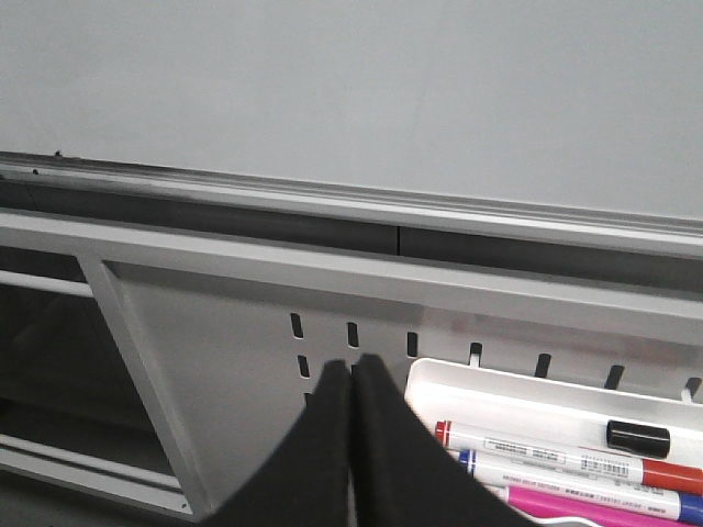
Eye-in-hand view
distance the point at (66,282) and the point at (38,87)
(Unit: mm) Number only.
163
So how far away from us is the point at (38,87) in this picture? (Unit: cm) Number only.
29.6
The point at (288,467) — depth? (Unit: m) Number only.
0.073
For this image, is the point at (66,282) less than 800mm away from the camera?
Yep
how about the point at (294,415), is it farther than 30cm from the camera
Yep
